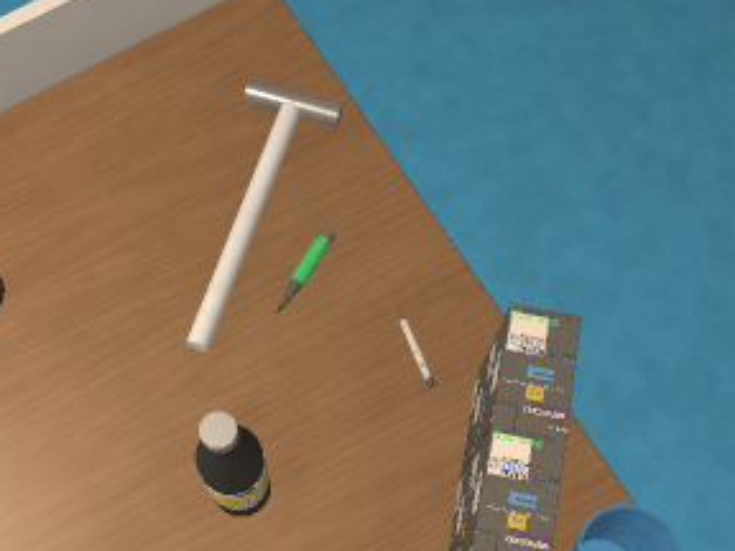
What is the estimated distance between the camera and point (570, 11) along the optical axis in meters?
2.16

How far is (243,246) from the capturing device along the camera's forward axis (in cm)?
105.4

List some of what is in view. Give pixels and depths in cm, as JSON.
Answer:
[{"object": "bottle", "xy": [233, 465], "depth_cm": 80.5}]

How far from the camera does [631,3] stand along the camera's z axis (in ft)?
7.12

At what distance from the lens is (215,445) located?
753 millimetres

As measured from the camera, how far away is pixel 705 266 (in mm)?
1932

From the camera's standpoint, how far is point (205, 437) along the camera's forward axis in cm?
75.5

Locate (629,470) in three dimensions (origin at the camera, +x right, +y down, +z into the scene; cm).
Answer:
(45.9, 34.7, 176.6)

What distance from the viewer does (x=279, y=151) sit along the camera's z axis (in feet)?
3.61

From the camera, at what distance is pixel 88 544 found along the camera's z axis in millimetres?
939
